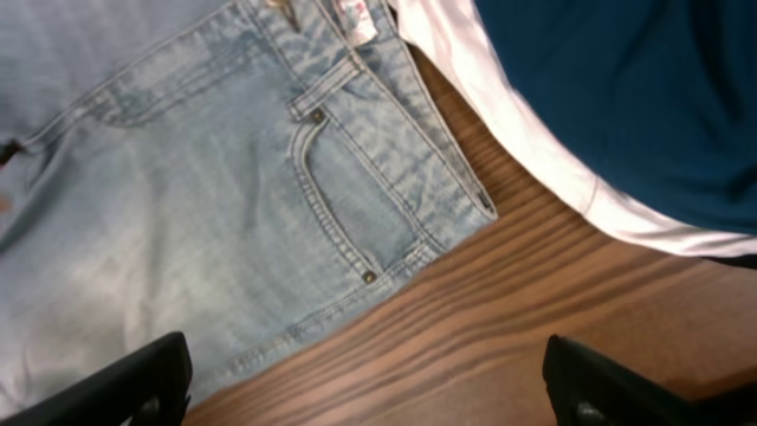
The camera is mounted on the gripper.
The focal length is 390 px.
How far away is the denim shorts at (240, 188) from the hand's fingertips?
(A) 211 millimeters (B) 436 millimeters (C) 50 millimeters (D) 103 millimeters
Answer: (A) 211 millimeters
